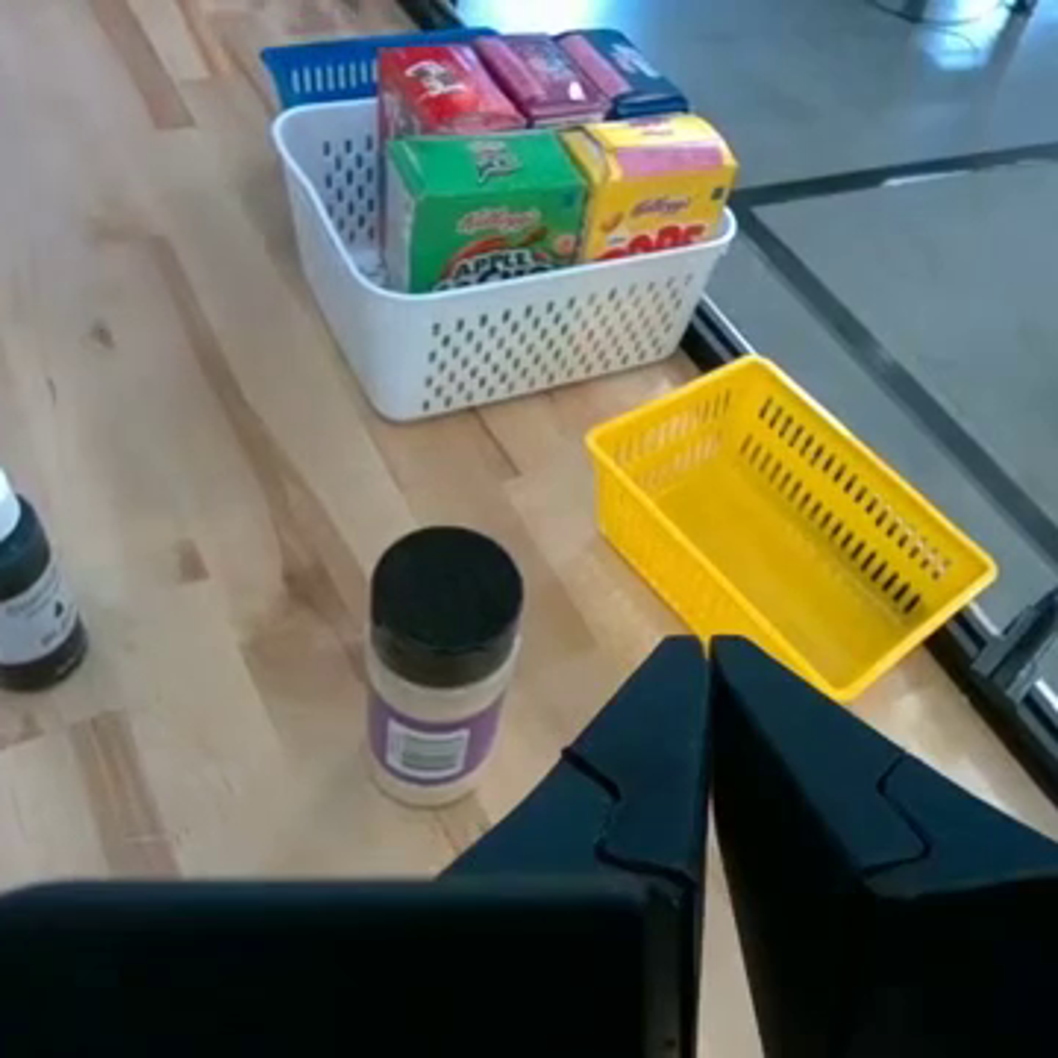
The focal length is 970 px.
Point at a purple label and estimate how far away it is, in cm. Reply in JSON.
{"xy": [427, 753], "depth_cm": 32.0}
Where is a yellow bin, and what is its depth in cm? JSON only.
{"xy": [800, 556], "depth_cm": 45.5}
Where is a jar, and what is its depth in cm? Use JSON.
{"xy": [448, 583], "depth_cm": 28.1}
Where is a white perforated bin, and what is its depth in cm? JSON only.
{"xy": [468, 348], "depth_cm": 42.5}
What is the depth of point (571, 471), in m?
0.46
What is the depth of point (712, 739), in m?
0.09
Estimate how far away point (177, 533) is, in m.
0.40
